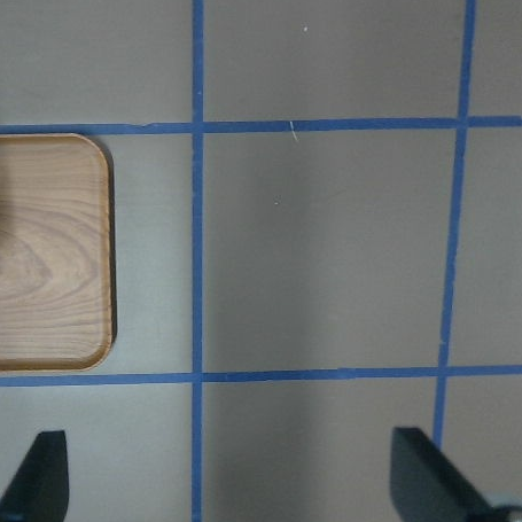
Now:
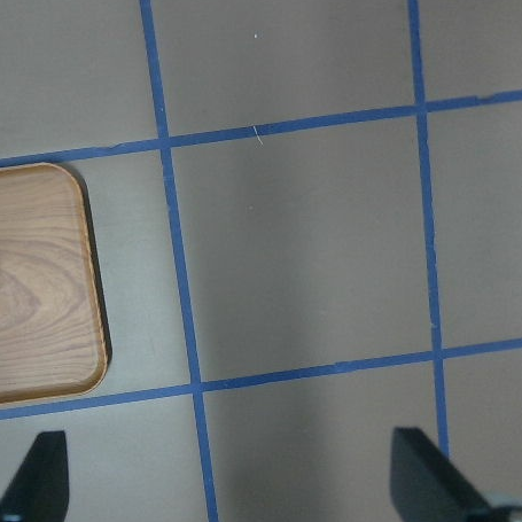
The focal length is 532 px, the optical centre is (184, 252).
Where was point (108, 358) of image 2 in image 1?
[112, 338]
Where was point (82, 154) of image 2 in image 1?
[113, 129]
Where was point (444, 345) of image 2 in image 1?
[450, 363]
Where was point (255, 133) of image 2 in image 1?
[291, 128]
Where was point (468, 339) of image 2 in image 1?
[476, 361]
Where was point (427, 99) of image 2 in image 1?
[469, 113]
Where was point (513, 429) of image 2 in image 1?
[508, 456]
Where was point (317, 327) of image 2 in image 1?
[326, 332]
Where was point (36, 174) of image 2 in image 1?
[62, 144]
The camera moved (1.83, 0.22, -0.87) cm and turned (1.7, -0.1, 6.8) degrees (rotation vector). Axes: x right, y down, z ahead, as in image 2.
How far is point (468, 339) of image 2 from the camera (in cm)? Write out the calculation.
In image 1: (476, 361)
Lens distortion: small
Corrected for the turn = (476, 361) rotated by (-1.7, 0.1, -6.8) degrees = (491, 342)
Disparity in x = 491 − 468 = 23 px
Pixels from centre = 491 − 184 = 307 px
Depth = (focal length × move right − pixels from centre × move ahead) ÷ disparity = (532 × 1.83 − 307 × (-0.87)) ÷ 23 = (973.56 − (-267.09)) ÷ 23 = 1240.65 ÷ 23 = 53.9 cm
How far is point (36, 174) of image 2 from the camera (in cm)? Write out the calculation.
In image 1: (62, 144)
Lens distortion: small
Corrected for the turn = (62, 144) rotated by (-1.7, 0.1, -6.8) degrees = (53, 175)
Disparity in x = 53 − 36 = 17 px
Pixels from centre = 53 − 184 = -131 px
Depth = (focal length × move right − pixels from centre × move ahead) ÷ disparity = (532 × 1.83 − (-131) × (-0.87)) ÷ 17 = (973.56 − 113.97) ÷ 17 = 859.59 ÷ 17 = 50.6 cm
